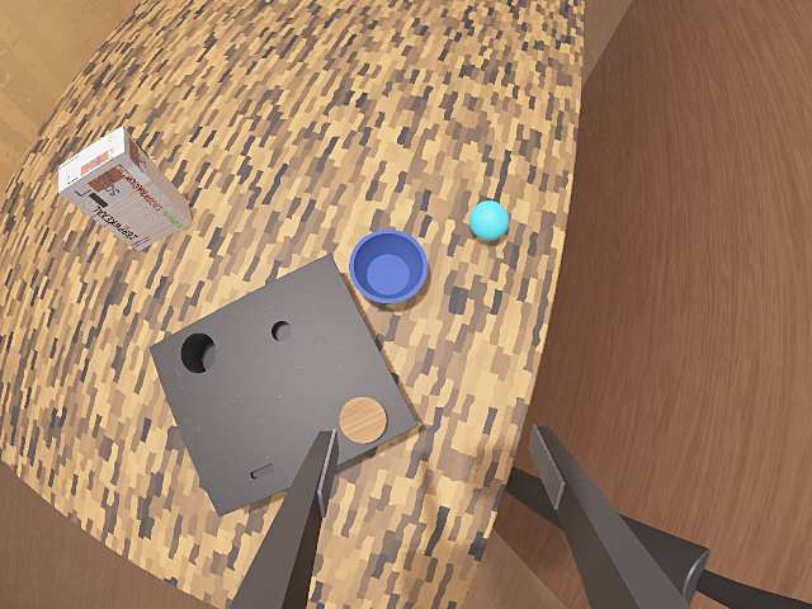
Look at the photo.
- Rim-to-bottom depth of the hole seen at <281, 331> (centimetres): 1.3 centimeters
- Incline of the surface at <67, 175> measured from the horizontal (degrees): 1°
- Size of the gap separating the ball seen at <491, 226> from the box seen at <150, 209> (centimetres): 29.6 centimeters
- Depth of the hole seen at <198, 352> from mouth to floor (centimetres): 4.5 centimeters
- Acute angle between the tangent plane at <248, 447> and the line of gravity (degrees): 90°
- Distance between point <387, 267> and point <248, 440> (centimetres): 20.5 centimeters
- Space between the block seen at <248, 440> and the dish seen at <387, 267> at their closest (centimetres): 0.7 centimeters
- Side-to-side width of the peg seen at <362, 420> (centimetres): 3.6 centimeters
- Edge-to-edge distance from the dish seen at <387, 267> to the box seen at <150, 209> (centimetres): 18.9 centimeters
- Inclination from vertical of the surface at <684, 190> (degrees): 0°
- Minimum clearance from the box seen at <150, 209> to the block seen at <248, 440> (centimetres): 12.9 centimeters
